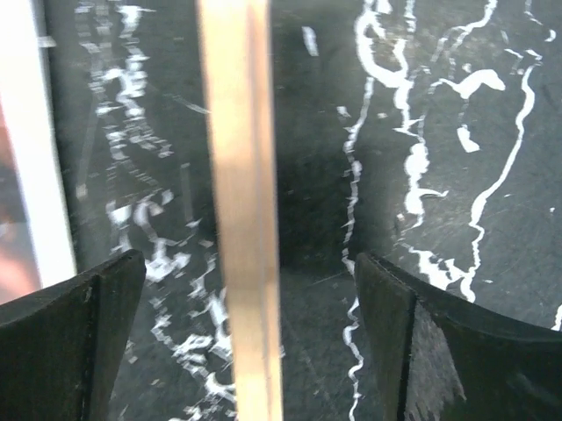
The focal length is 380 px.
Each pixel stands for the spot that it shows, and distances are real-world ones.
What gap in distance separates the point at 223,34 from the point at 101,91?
0.055m

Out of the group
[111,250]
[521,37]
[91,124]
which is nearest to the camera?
[521,37]

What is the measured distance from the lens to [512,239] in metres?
0.158

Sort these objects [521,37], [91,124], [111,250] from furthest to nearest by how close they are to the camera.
[111,250] > [91,124] > [521,37]

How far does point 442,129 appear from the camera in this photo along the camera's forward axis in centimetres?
14.5

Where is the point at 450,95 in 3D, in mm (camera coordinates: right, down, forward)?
(62, -42, 140)

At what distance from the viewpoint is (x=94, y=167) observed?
0.526ft

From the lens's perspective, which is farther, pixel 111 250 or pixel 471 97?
pixel 111 250

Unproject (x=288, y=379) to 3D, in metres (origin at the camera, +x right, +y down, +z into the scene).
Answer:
(0.004, 0.087, 0.194)

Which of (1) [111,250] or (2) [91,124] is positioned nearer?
(2) [91,124]

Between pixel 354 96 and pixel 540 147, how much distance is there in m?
0.072

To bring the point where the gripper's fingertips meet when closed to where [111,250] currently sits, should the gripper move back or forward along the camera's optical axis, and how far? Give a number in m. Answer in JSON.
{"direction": "forward", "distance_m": 0.026}

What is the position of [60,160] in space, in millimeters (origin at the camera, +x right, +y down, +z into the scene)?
(-96, -21, 160)

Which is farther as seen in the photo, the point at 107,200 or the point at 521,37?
the point at 107,200

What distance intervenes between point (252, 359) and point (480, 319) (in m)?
0.130

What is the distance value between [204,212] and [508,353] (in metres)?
0.128

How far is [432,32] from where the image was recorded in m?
0.133

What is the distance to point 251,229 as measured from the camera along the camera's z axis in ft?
0.531

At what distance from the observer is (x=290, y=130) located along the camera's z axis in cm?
14.9

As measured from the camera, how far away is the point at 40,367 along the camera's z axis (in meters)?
0.079

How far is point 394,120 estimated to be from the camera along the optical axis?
0.475 feet

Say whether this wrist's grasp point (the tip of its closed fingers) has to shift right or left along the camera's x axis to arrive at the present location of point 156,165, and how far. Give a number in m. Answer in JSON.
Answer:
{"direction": "left", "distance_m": 0.039}

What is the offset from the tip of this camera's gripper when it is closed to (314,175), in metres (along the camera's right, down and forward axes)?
(0.027, -0.033, 0.006)

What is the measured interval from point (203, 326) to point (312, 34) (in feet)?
0.458

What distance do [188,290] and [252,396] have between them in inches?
2.65

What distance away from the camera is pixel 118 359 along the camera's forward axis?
0.404 feet

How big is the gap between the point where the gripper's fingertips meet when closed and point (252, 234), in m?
0.016
